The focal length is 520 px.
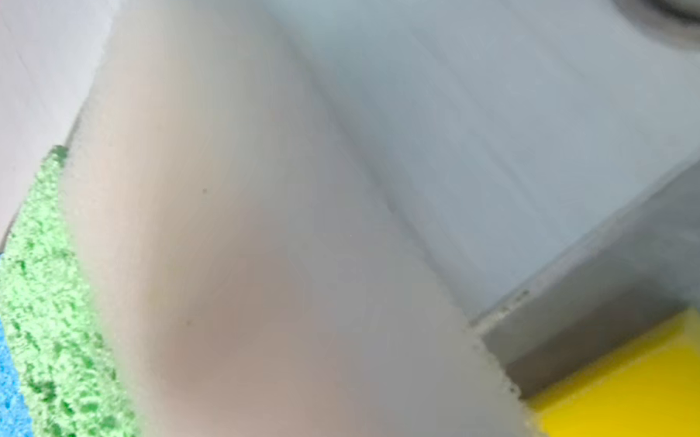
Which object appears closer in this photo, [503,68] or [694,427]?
[503,68]

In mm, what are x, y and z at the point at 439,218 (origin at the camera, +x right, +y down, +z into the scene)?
(16, 0, 100)

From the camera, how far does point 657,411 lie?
4.71 inches

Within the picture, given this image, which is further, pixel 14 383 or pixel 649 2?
pixel 14 383

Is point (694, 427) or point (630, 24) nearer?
point (630, 24)

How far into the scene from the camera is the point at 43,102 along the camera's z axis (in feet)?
0.586

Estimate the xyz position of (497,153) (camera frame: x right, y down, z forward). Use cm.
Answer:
(2.5, -1.1, 9.3)

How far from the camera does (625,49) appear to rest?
0.081m

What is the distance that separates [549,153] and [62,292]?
0.426ft

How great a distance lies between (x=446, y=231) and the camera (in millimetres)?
100

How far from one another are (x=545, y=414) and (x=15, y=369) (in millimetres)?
167

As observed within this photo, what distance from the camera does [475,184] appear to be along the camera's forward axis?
0.313 ft

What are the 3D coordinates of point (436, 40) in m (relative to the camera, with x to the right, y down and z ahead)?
(0.015, -0.031, 0.096)

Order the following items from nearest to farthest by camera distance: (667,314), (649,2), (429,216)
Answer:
1. (649,2)
2. (429,216)
3. (667,314)

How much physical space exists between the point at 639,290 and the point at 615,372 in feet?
0.092

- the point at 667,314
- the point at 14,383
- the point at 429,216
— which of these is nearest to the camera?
the point at 429,216

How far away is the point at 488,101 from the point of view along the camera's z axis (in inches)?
3.64

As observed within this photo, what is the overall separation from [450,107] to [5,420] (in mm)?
189

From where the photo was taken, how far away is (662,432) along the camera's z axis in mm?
120

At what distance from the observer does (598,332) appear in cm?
15.1

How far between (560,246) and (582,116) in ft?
0.064

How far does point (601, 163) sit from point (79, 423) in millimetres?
145

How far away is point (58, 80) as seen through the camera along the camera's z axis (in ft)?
0.562
